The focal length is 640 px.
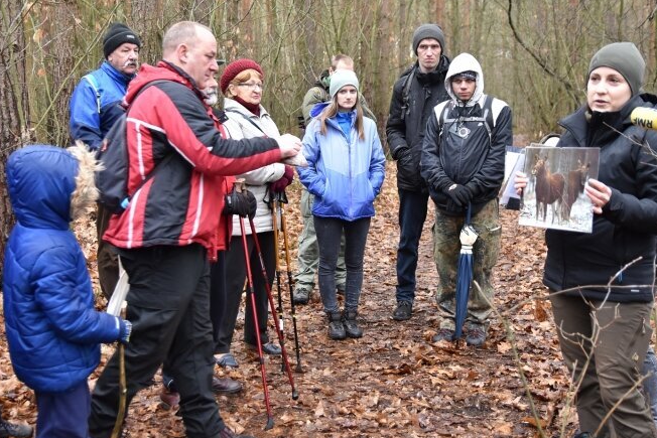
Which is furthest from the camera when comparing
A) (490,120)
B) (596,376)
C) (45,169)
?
(490,120)

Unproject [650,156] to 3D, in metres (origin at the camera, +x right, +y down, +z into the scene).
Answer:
(1.49, -0.29, 2.95)

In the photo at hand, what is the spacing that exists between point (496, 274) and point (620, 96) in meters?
5.72

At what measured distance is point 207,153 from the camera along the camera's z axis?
3.26 metres

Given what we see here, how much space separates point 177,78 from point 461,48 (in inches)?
846

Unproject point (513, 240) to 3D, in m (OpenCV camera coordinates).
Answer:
(3.13, 0.36, 10.81)

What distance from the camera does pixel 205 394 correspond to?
3654 mm

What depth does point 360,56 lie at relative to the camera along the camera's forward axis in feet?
54.2

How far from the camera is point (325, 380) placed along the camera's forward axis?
4.96 metres

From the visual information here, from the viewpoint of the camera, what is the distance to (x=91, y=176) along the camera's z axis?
2.94m

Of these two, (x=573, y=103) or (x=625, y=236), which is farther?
(x=573, y=103)

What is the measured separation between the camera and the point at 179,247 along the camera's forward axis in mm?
3379

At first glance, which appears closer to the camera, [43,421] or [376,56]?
[43,421]

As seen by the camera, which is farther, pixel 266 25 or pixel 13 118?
pixel 266 25

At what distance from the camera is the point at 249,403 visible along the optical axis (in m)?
4.47

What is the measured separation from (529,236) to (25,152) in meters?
9.53

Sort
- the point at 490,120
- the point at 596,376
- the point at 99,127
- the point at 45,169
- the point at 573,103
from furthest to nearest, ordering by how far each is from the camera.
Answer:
the point at 573,103
the point at 490,120
the point at 99,127
the point at 596,376
the point at 45,169

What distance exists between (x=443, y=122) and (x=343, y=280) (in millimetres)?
2313

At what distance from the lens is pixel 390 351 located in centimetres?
558

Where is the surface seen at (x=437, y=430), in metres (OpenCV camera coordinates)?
(0.71, 1.38, 4.18)

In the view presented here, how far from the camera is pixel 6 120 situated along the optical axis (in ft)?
17.5

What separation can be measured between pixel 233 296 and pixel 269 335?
3.63 ft

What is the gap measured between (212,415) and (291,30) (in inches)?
439
